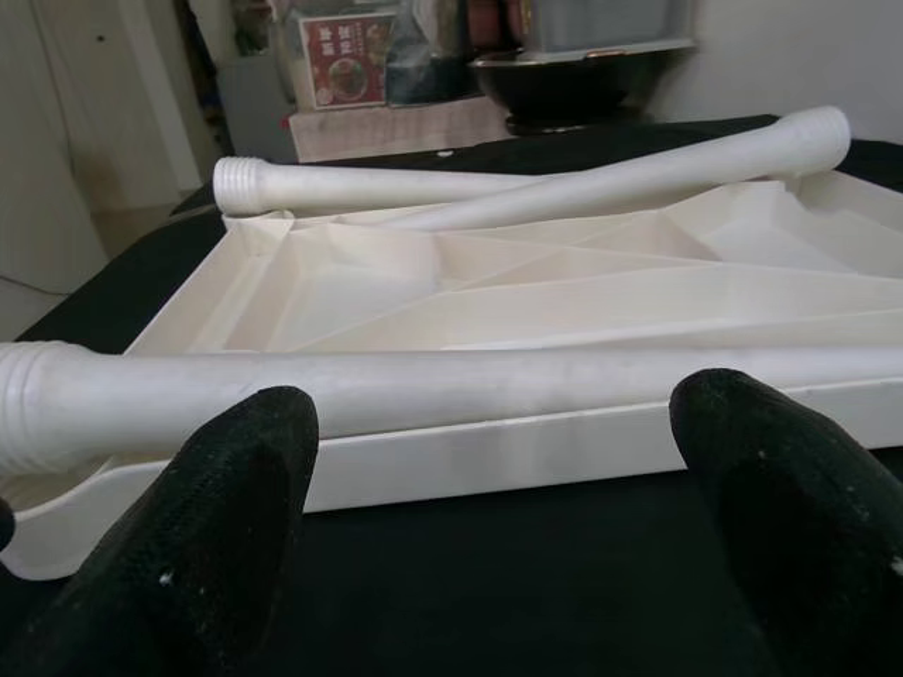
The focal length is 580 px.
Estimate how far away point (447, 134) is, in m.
1.22
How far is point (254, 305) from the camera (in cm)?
35.7
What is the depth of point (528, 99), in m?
0.99
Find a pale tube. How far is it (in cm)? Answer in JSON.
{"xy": [807, 141], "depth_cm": 42.5}
